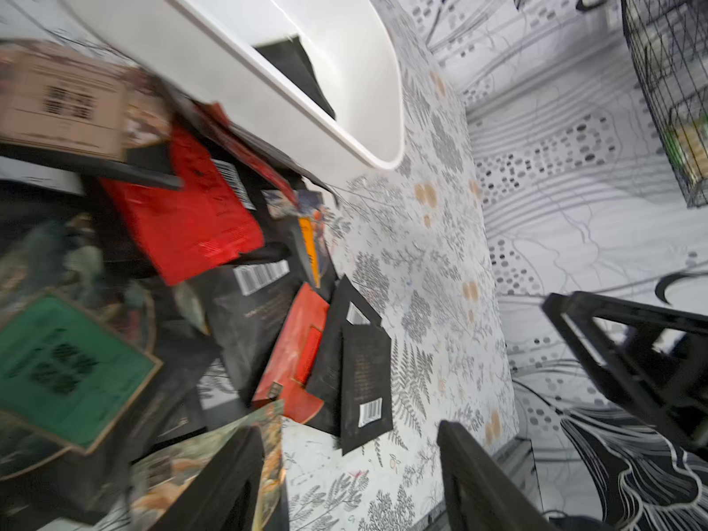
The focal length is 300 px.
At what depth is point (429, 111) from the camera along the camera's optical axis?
0.541 m

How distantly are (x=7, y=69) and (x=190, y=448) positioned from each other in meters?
0.166

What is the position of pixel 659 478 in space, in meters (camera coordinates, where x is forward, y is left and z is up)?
(0.526, -0.523, -0.341)

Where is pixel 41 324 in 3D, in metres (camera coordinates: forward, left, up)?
(0.107, 0.117, -0.020)

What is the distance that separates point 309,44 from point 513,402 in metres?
0.644

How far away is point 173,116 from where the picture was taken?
0.150 meters

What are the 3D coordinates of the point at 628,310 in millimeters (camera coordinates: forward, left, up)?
(178, -158, -24)

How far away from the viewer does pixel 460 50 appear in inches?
25.48

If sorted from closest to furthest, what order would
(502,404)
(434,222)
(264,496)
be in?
(264,496) < (434,222) < (502,404)

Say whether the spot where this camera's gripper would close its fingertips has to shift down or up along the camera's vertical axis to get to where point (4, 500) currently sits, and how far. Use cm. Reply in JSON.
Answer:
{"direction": "down", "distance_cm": 2.4}

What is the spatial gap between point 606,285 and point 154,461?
0.752 metres

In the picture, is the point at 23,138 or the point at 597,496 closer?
the point at 23,138

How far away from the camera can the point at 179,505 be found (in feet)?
0.198

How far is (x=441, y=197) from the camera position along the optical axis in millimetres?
508

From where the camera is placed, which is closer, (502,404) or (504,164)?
(502,404)

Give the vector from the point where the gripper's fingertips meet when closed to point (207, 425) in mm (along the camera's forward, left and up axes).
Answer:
(55, 72, -26)

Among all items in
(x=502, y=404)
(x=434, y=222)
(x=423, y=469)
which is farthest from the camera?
(x=502, y=404)

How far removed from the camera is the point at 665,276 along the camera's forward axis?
0.557m

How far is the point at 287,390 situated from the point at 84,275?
0.121 metres

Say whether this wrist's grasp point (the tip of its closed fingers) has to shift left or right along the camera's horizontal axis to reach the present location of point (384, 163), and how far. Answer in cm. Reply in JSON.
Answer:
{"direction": "right", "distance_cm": 2.7}

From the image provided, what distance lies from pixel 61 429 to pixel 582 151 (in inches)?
33.59

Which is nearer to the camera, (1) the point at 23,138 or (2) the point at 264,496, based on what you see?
(1) the point at 23,138

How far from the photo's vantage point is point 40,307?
0.356 feet

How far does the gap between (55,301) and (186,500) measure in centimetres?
10.1

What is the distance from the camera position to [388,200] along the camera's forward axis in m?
0.366

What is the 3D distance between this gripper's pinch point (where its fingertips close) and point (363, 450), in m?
0.178

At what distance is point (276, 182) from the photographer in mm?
167
